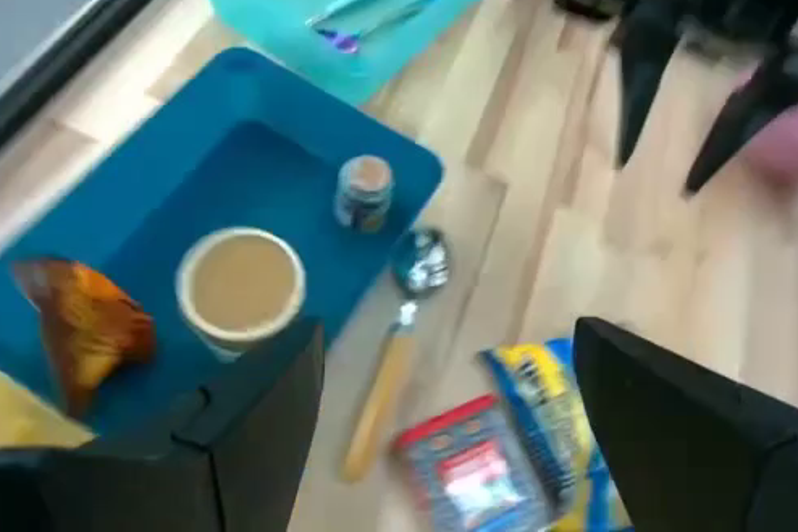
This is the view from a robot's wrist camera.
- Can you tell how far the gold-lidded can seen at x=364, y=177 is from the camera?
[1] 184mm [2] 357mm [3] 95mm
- [2]
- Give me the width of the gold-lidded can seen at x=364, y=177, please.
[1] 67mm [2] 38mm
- [2]
